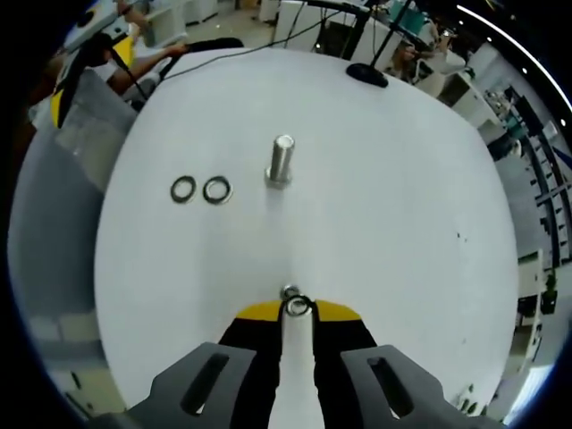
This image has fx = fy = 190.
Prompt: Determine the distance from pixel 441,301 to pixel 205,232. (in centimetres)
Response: Approximately 34.3 centimetres.

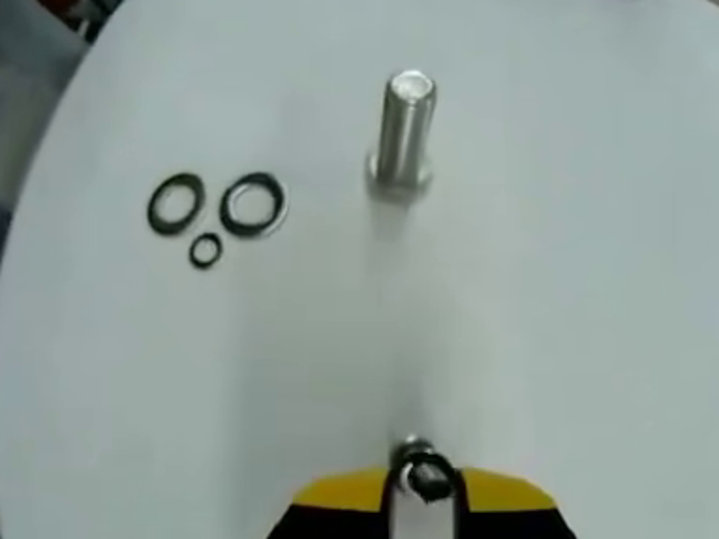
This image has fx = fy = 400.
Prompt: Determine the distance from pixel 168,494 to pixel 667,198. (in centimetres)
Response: Approximately 31.9 centimetres.

